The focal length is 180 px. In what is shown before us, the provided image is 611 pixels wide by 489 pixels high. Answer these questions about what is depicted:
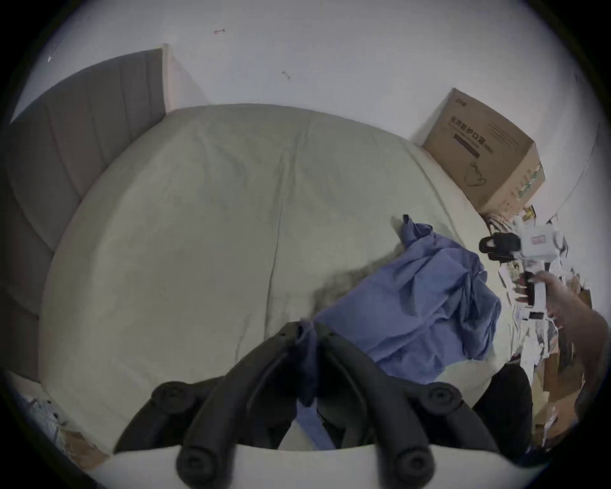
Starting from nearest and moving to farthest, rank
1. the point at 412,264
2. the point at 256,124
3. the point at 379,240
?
the point at 412,264 < the point at 379,240 < the point at 256,124

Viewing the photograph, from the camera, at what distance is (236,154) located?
0.377m

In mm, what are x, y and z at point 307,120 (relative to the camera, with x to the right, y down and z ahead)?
(6, -498, 611)

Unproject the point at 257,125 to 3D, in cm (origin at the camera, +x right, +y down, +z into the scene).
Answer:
(-15.8, -39.8, 50.1)

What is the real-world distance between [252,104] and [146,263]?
829 mm

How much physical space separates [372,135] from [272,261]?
777 mm

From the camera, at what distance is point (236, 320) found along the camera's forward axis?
19.3cm

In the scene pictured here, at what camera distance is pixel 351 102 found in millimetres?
709

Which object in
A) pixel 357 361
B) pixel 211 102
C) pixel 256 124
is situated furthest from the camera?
pixel 211 102

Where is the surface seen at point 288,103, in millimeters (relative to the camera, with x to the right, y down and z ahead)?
(-84, -688, 703)

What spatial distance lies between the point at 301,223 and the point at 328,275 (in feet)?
0.321

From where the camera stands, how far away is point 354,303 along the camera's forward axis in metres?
0.221

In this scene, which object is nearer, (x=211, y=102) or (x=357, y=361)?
(x=357, y=361)

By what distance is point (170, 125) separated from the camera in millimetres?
452

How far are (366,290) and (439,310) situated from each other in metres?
0.154

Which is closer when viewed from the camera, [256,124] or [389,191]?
[389,191]

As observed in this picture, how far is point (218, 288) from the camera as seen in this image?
0.209m

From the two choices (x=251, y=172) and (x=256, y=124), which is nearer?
(x=251, y=172)

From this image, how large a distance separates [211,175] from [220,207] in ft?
0.338

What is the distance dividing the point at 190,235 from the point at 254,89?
2.653ft

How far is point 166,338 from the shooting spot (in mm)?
156

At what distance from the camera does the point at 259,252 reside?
0.819 feet

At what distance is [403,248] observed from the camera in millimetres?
317
